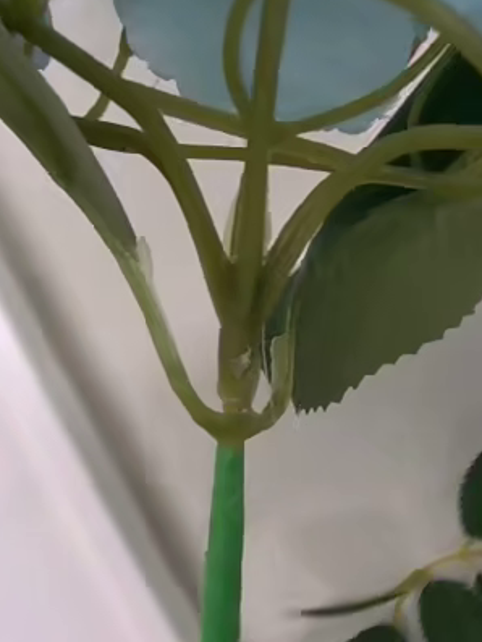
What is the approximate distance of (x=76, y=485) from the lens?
267 millimetres

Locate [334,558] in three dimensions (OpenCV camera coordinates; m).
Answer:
(0.040, 0.102, 0.264)

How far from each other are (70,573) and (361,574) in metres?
0.125

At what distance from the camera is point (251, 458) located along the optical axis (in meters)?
0.269

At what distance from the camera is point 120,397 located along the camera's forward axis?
273 mm

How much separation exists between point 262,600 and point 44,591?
0.094 metres

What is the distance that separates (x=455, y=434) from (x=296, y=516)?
76 mm

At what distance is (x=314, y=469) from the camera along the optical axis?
26.8cm

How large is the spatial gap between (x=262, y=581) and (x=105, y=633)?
2.79 inches

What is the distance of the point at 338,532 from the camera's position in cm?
26.5

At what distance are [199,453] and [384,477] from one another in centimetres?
7.9

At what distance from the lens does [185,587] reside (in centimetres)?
26.5

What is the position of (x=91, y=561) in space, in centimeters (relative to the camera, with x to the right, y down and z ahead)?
(-6.4, 10.4, 26.2)

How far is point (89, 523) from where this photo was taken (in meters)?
0.264

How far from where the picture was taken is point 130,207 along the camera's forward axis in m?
0.280

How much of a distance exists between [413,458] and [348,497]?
3.2 cm

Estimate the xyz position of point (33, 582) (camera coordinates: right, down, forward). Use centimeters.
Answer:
(-8.9, 11.3, 26.0)

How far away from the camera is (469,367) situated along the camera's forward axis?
270mm
